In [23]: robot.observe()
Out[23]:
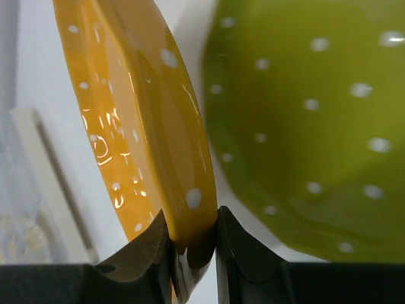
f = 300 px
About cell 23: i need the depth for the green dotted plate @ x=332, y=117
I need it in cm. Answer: 16.7
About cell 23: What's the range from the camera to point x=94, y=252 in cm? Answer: 56.8
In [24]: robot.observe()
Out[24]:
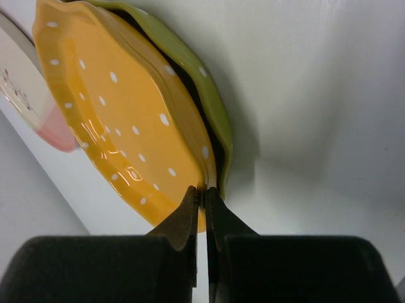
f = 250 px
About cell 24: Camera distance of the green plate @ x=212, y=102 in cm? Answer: 14.4
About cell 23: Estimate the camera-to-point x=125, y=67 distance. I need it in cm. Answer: 9.7
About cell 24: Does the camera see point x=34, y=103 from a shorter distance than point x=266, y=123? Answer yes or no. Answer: No
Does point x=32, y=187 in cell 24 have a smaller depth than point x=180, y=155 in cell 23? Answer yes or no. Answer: No
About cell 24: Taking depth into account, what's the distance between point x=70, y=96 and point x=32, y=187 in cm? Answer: 56.0
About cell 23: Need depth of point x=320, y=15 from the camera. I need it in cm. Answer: 16.1
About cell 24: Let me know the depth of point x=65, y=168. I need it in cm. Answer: 48.5
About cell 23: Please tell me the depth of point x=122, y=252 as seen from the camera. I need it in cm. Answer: 8.6
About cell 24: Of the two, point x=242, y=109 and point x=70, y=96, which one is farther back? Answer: point x=70, y=96
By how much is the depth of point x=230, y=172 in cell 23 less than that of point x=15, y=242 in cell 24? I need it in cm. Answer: 42.3
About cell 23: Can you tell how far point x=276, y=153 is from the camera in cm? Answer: 19.9
